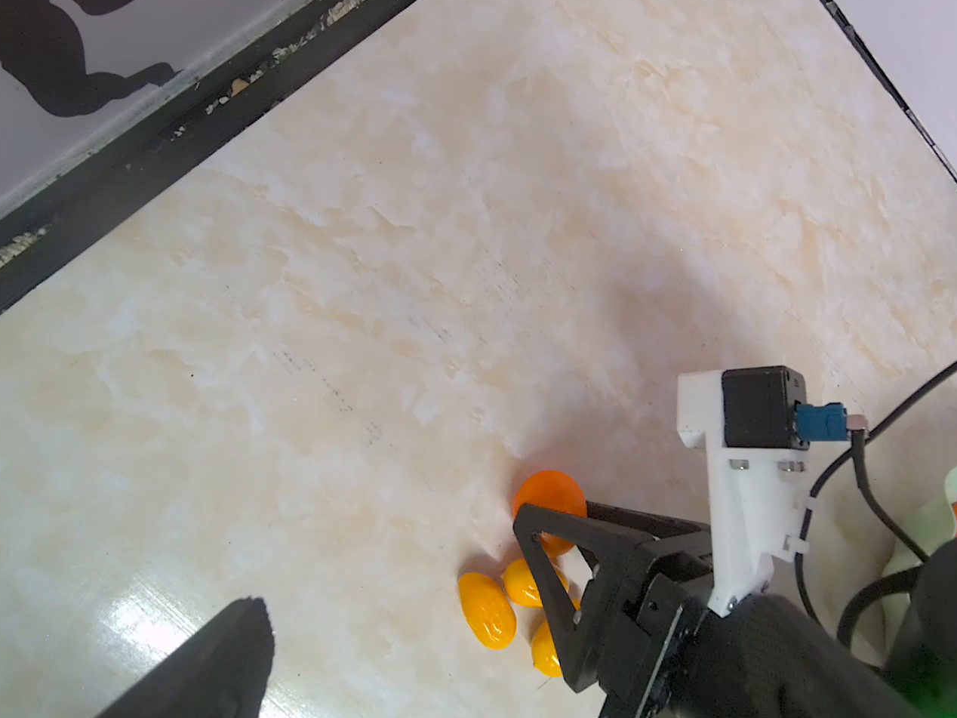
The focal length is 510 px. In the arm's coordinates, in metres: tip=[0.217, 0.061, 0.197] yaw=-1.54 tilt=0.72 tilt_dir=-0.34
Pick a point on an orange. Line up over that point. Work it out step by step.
Orange: at (547, 494)
Going straight down, the gripper lands at: (390, 515)
Error right in the picture ≈ 0.081 m
Error up in the picture ≈ 0.010 m
Picture right, in the arm's axes = (cos(yaw), sin(yaw)) = (cos(-1.54), sin(-1.54)) = (0.031, -1.000)
Picture up, in the arm's axes = (-sin(yaw), cos(yaw)) = (1.000, 0.031)
Move = error right × picture right + error up × picture up = 0.081 × (0.031, -1.000) + 0.010 × (1.000, 0.031) = (0.013, -0.081) m
Goal = tip + move = (0.217, 0.061) + (0.013, -0.081) = (0.230, -0.020) m
Distance to move = √(0.013² + (-0.081)²) = 0.082 m
Lined up already (within 0.02 m)? 0.082 ≥ 0.02, so no
